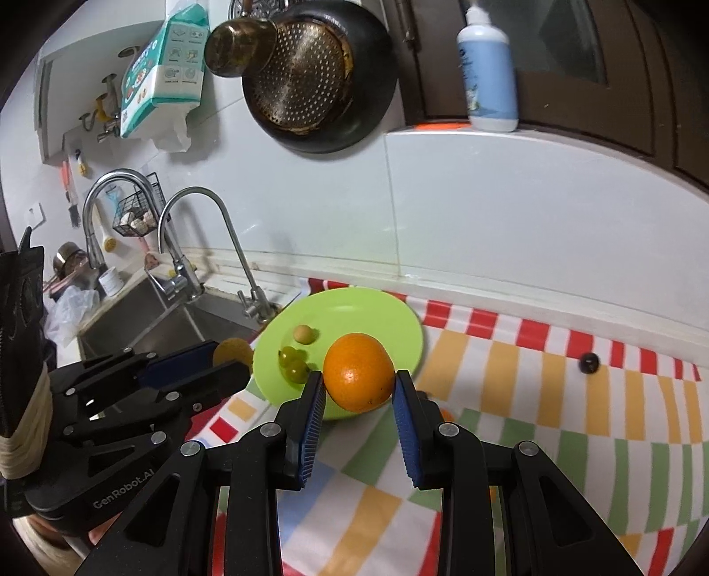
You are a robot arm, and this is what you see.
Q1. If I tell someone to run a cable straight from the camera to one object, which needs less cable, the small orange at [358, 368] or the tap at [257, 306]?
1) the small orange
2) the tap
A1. 1

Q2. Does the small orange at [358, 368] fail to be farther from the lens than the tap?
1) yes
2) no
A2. 1

